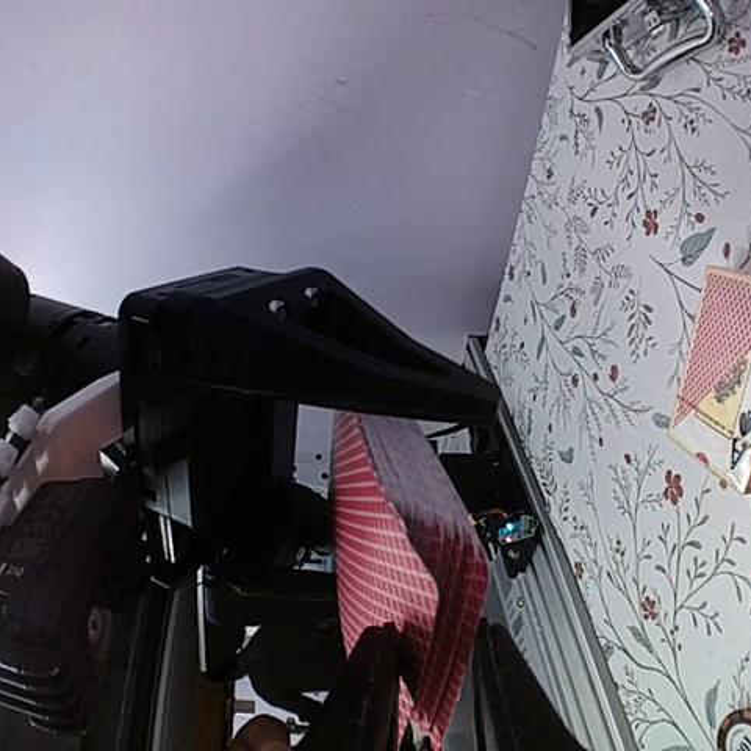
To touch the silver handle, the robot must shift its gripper 15.3 cm right, 15.6 cm up and 23.0 cm forward.
